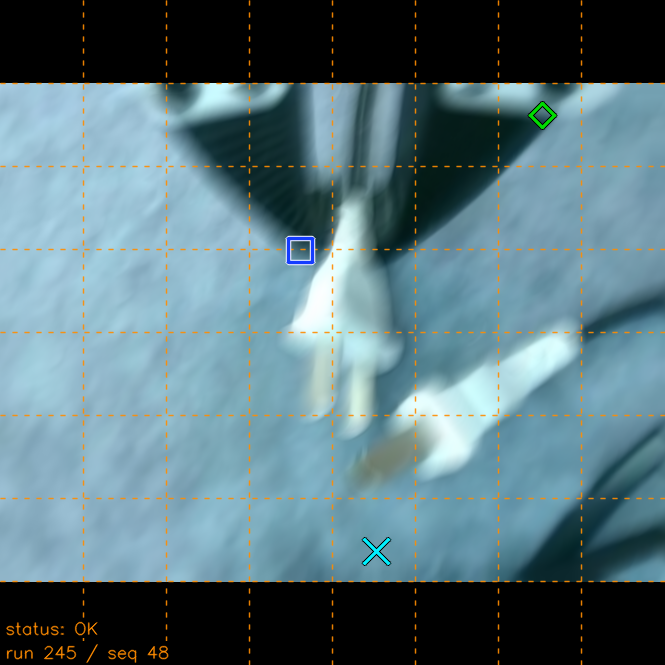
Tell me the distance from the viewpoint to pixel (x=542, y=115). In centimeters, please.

7.7 centimetres, roughly.

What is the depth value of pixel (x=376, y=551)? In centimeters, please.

Approximately 9.2 centimetres.

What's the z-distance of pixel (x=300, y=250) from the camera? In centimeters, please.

11.4 centimetres, roughly.

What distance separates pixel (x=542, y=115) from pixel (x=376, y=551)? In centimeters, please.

About 8.4 centimetres apart.

